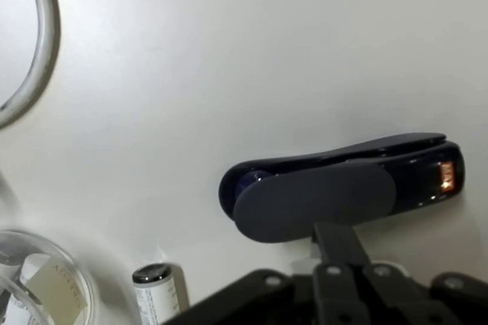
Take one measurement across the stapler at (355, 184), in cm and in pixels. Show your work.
Real span ≈ 13.3 cm
Opposite edges: (223, 208), (464, 166)
Span in pixels = √((464 − 223)² + (208 − 166)²) = 245 px
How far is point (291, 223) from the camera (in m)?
0.216
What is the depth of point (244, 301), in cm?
11.1
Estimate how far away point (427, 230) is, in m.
0.279
